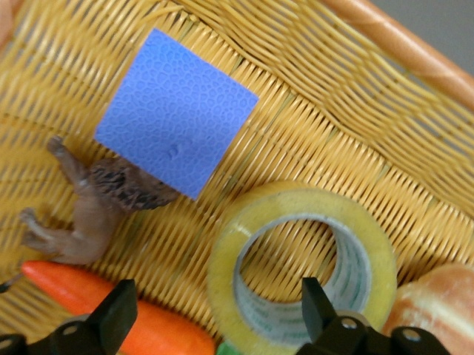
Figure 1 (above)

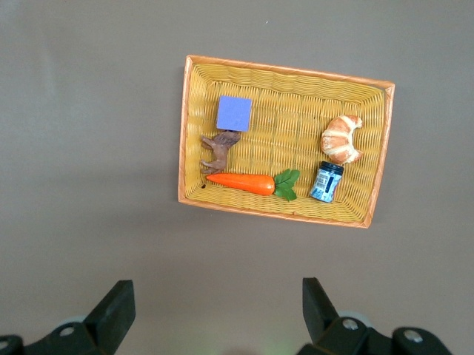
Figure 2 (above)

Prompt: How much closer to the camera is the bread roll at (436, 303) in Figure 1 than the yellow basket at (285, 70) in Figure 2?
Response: 0.34 metres

